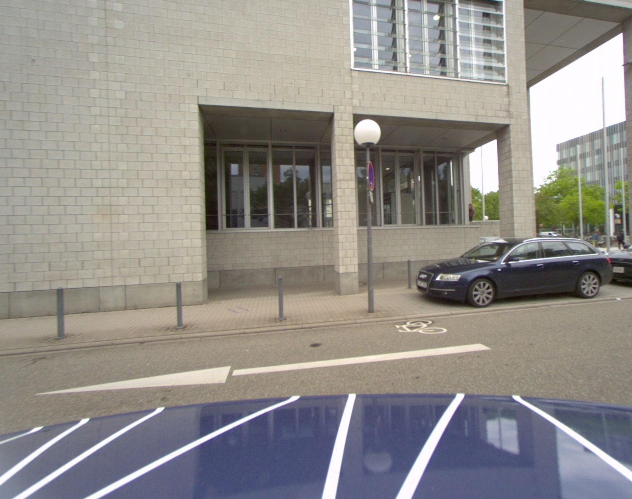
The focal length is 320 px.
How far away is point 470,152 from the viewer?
1144cm

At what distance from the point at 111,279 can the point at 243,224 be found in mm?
4138

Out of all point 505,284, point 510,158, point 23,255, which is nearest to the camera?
point 505,284

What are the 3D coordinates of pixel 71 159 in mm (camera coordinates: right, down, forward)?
(-5192, -1952, 7497)

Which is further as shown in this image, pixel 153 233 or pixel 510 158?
pixel 510 158

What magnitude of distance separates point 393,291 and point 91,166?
801 centimetres

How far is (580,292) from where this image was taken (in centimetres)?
674

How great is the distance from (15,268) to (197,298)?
11.7 feet

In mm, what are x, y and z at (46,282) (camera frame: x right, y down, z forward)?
(-5595, 674, 7540)

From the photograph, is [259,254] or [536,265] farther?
[259,254]

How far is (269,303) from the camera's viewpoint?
845cm

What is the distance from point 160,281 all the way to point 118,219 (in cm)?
166

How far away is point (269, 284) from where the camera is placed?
1067cm

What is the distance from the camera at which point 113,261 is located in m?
7.69

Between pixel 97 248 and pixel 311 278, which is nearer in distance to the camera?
pixel 97 248

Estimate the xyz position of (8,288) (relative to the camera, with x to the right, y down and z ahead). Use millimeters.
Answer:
(-6259, 785, 7477)

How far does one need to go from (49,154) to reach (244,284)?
5.59m

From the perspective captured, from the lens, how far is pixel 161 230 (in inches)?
306

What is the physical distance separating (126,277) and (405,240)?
8.26m

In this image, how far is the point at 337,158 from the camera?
8169mm

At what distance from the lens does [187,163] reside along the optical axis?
7760 millimetres

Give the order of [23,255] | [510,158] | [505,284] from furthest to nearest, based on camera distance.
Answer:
[510,158] → [23,255] → [505,284]

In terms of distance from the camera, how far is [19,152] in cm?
738
